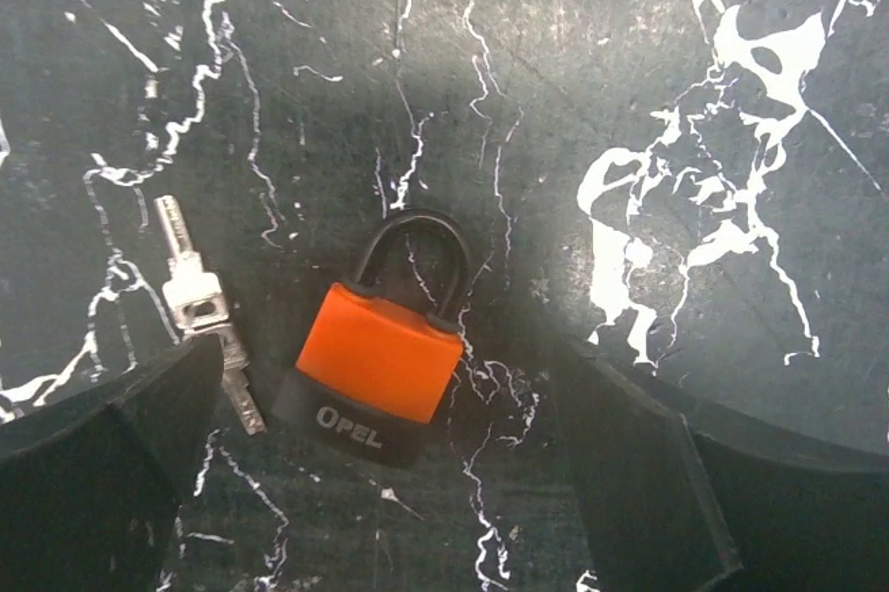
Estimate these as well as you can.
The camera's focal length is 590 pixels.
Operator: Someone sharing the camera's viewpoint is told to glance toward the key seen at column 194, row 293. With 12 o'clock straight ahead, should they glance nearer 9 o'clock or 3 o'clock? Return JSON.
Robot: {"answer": "9 o'clock"}
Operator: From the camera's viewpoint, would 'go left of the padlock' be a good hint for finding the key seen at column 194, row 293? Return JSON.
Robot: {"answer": "yes"}
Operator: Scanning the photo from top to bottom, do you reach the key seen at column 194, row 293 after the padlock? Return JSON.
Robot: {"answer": "no"}
